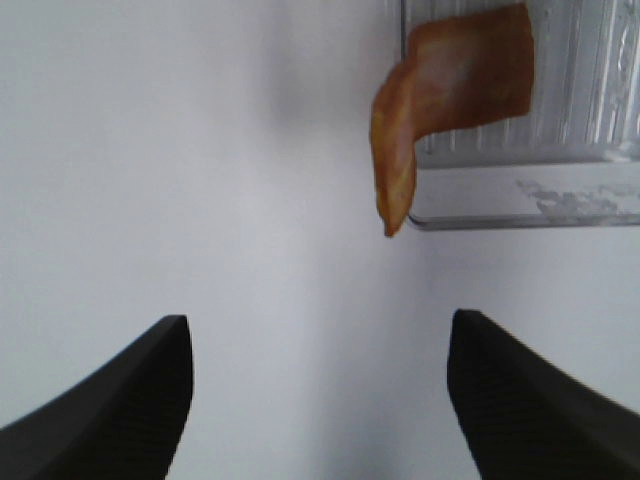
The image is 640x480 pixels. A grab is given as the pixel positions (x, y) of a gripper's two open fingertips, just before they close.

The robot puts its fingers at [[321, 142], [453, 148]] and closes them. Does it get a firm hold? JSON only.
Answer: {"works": true}

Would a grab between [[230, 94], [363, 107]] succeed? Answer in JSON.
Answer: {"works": false, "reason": "finger_hits_object"}

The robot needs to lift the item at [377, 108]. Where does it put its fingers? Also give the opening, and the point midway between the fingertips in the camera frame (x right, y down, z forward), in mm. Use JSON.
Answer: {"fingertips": [[330, 142], [444, 142]], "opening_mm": 36, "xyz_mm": [22, -24, 158]}

